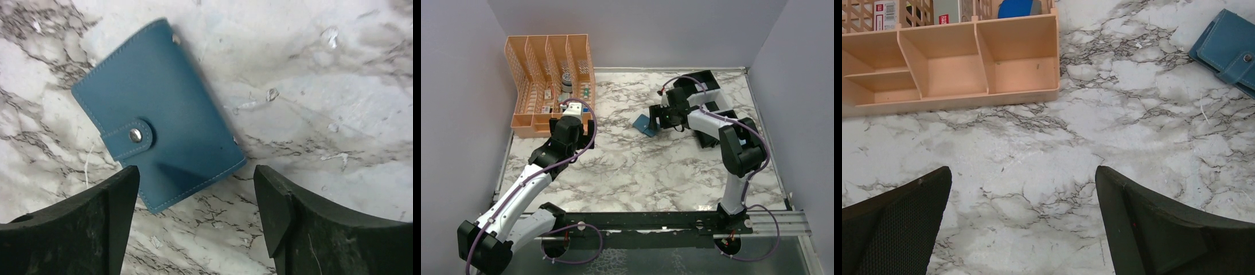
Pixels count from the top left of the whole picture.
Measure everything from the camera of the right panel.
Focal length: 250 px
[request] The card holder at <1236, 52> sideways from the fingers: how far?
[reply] For the card holder at <1236, 52>: 253 mm right.
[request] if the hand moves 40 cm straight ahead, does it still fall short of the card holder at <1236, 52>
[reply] no
